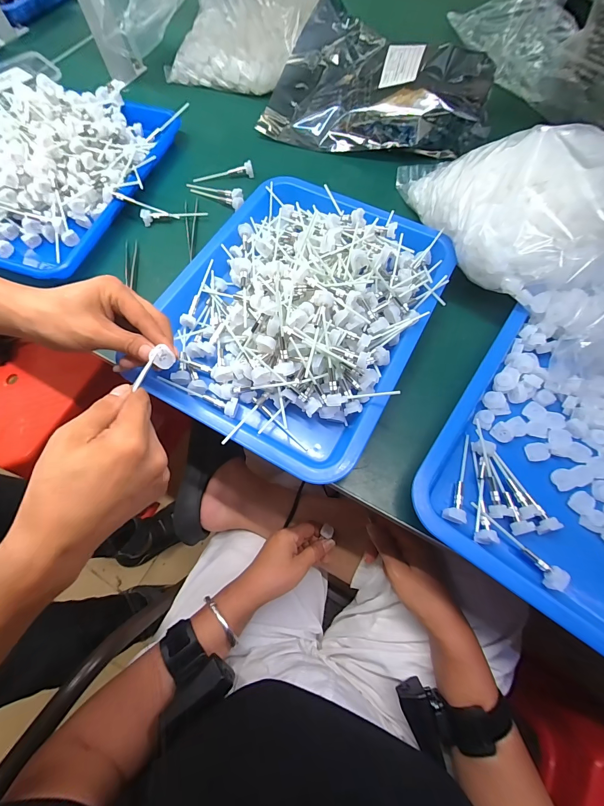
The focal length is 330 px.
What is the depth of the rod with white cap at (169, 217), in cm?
43.5
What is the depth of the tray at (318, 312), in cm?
34.9
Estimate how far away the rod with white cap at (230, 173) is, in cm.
46.6
